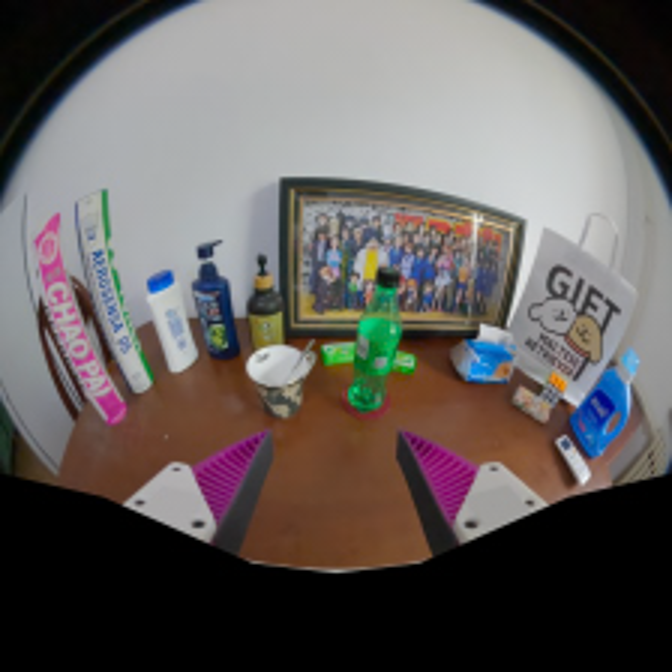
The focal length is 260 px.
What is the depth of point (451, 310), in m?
0.621
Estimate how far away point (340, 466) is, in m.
0.357
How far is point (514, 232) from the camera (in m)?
0.531
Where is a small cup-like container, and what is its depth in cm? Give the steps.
Location: (268, 367)
Edge pixels: (280, 346), (280, 415)
Apparent span = 415 − 346 = 69 px
True span ≈ 11.4 cm
Distance = focal length × true span ÷ apparent span = 260 × 11.4 ÷ 69 = 43.0 cm
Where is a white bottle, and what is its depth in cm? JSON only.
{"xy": [163, 298], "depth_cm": 39.4}
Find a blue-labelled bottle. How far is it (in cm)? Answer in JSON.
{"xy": [211, 289], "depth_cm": 43.3}
